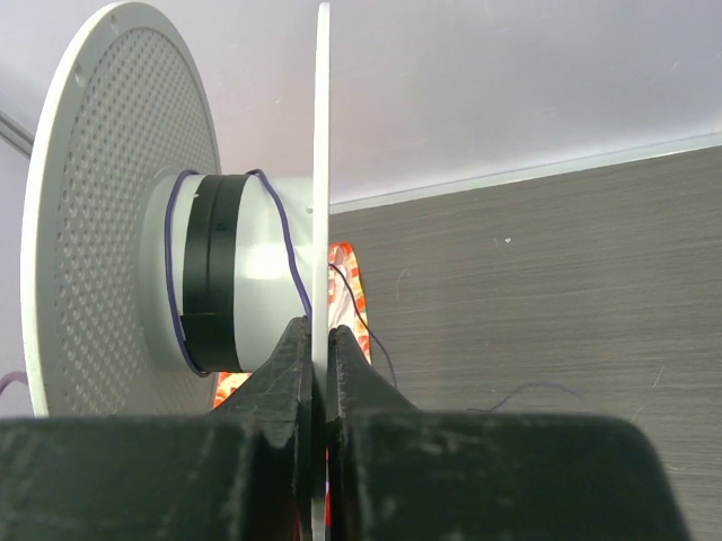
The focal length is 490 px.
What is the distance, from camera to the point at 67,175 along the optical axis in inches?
4.44

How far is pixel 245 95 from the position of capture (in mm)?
724

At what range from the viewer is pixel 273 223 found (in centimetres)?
16.3

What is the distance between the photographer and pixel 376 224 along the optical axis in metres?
0.843

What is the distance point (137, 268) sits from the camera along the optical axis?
152 millimetres

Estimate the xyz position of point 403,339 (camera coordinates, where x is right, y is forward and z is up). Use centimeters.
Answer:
(6.0, 70.8, -10.0)

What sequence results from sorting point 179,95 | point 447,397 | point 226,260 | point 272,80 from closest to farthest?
point 226,260 → point 179,95 → point 447,397 → point 272,80

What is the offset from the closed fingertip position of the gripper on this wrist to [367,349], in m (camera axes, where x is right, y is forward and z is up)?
(0.020, 0.572, -0.097)

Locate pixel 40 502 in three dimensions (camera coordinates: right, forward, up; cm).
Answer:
(-2.1, 3.0, -1.5)

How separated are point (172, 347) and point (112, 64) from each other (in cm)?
9.0

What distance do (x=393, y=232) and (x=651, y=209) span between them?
36.5cm

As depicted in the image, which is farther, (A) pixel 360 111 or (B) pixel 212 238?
(A) pixel 360 111

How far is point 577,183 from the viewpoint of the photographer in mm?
725

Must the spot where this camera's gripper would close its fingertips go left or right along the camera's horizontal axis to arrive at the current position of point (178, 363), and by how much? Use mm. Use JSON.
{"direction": "left", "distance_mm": 53}

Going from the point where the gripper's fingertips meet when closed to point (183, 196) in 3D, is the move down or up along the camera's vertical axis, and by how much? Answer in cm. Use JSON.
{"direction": "up", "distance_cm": 4.6}

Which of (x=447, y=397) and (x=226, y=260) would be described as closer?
(x=226, y=260)

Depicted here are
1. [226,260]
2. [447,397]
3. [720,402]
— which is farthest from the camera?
[447,397]

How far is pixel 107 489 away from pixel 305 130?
779 mm

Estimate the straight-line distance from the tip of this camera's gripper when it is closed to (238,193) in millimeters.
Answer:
60

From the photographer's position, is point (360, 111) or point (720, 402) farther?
point (360, 111)

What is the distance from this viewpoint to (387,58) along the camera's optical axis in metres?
0.650

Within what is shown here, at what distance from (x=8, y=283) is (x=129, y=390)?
84.9cm

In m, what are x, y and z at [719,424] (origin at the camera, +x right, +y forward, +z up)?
(0.366, 0.515, -0.158)

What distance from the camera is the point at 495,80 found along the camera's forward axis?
0.660m

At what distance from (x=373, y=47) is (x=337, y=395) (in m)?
0.633

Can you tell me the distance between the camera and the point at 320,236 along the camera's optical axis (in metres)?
0.112
